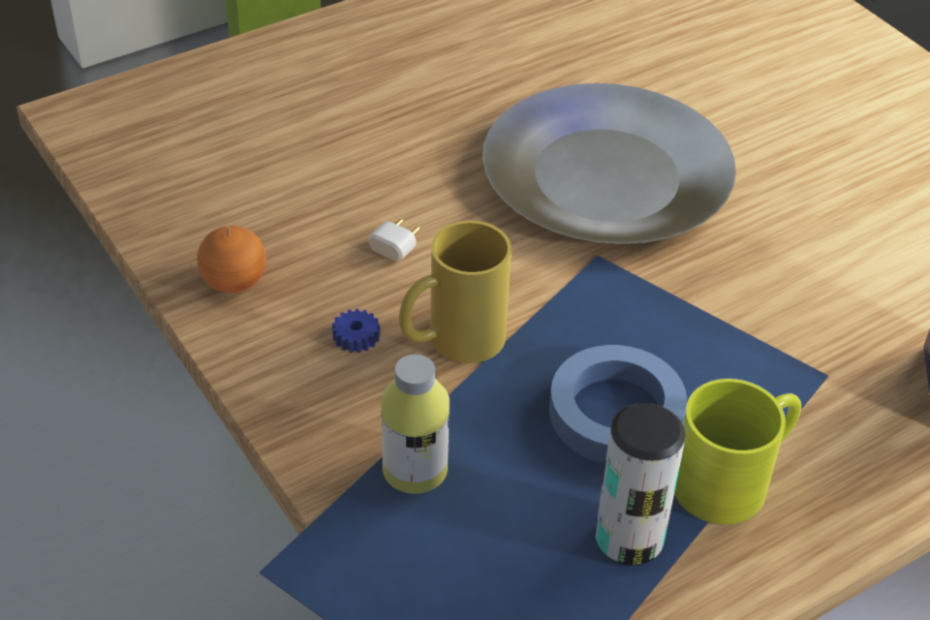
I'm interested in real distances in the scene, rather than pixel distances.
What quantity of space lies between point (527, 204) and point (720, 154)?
208 mm

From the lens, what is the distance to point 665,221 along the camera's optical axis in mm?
1383

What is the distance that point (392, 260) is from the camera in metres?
1.351

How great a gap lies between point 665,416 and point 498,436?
0.198 meters

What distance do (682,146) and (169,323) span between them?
0.542 meters

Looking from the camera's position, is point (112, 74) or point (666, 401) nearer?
point (666, 401)

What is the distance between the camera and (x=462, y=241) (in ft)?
4.077

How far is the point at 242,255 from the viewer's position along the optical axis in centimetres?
127.8

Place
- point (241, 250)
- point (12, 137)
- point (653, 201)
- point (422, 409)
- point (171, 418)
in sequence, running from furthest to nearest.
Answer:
point (12, 137)
point (171, 418)
point (653, 201)
point (241, 250)
point (422, 409)

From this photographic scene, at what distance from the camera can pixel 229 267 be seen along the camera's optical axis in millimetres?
1276

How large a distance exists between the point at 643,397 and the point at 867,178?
389 millimetres

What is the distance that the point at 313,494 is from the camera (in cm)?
115.6

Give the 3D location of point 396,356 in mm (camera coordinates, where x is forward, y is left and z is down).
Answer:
(1264, 59, 41)

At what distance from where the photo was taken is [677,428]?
1.035 metres

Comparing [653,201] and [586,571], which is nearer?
[586,571]

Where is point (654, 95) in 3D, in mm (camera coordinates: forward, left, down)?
(1503, -195, -221)

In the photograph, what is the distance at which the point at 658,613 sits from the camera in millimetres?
1085
